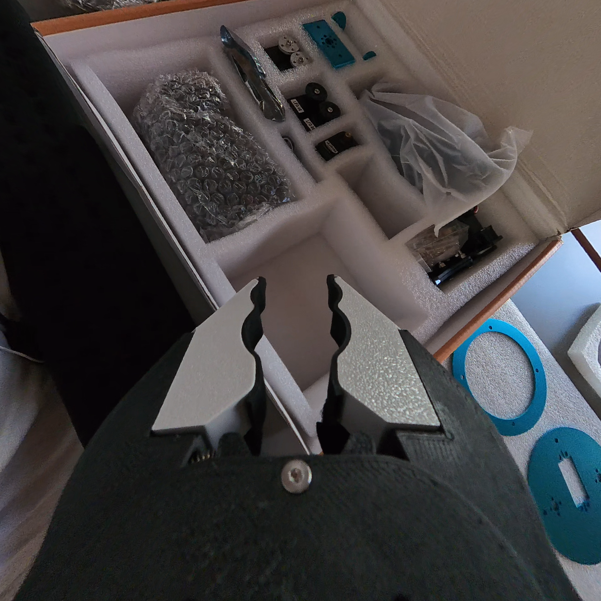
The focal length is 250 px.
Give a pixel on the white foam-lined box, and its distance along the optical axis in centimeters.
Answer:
[328,221], 23.9 centimeters

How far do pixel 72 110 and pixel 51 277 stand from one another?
160 mm

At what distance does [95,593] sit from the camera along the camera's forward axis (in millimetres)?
37

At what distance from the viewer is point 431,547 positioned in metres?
0.041

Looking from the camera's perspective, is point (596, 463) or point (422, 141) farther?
point (596, 463)

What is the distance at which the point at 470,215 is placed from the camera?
0.240 meters

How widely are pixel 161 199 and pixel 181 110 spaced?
2.97 inches

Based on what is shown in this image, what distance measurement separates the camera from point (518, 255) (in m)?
0.227

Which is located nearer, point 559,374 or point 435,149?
point 435,149

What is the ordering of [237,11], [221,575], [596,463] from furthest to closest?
[596,463], [237,11], [221,575]

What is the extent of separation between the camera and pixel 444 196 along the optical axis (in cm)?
18.6

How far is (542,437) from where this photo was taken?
26.6 cm

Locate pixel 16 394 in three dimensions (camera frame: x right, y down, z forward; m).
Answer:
(-0.207, 0.069, 0.184)

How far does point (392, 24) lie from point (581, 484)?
0.506 metres

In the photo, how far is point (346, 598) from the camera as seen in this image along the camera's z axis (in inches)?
1.45

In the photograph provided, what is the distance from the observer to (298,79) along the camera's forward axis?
22.6 cm

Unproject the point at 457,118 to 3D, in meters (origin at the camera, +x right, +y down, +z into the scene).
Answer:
(0.127, -0.147, 0.204)

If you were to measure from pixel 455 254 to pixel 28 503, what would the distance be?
389 mm
